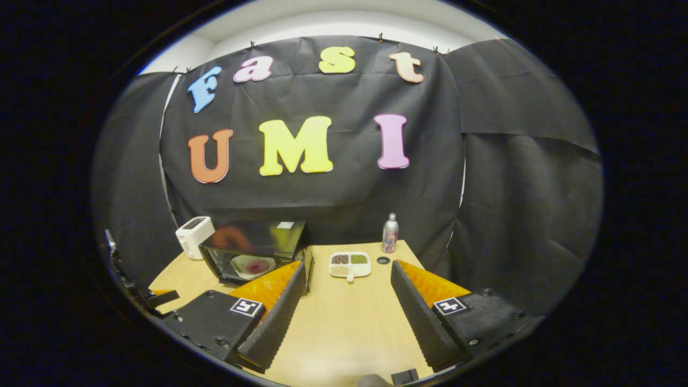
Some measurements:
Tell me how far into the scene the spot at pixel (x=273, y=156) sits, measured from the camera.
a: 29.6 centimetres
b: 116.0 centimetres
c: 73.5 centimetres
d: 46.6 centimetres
c

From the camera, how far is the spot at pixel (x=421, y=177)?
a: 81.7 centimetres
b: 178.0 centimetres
a

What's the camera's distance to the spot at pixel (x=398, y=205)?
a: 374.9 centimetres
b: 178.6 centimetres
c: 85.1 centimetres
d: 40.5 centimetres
c

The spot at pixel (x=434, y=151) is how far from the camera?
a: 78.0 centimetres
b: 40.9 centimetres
a

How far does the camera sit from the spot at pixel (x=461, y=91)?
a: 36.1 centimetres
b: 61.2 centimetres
b

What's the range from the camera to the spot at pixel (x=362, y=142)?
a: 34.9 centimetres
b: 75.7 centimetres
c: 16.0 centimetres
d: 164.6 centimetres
b

